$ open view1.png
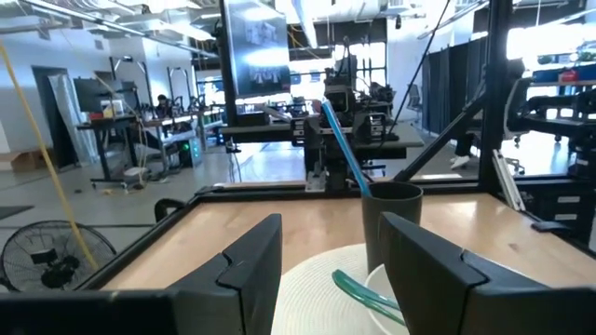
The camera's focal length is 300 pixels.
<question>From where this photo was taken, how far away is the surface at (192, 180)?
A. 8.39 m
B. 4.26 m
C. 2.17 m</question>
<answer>B</answer>
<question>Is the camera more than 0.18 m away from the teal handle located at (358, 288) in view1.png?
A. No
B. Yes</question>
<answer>B</answer>
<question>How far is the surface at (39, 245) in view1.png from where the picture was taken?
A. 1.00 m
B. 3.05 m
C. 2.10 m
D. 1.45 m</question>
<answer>D</answer>
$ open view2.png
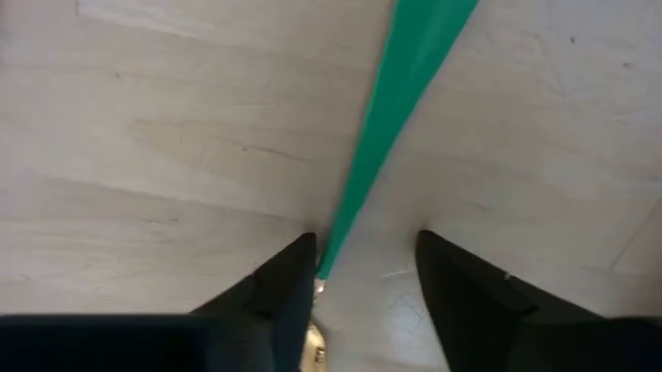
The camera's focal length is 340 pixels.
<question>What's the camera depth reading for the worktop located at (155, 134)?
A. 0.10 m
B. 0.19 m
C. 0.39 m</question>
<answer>A</answer>
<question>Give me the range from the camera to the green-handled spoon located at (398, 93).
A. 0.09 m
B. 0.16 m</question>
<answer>A</answer>
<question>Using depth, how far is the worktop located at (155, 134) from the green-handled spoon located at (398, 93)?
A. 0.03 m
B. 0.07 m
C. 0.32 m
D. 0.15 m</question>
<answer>B</answer>
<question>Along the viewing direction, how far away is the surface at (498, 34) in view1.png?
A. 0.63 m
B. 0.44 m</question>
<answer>A</answer>
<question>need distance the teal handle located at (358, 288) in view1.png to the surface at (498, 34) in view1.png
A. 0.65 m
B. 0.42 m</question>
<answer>A</answer>
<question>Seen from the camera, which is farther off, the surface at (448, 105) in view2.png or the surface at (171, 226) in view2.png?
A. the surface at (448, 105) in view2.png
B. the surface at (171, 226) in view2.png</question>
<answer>B</answer>
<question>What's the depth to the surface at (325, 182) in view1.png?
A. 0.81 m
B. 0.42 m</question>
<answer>A</answer>
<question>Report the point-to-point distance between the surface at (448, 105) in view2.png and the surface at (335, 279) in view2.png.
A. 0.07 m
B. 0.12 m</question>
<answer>A</answer>
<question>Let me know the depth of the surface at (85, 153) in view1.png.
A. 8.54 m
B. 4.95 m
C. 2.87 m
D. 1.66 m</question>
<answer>B</answer>
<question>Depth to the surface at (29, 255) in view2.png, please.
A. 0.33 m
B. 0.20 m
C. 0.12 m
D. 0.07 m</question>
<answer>C</answer>
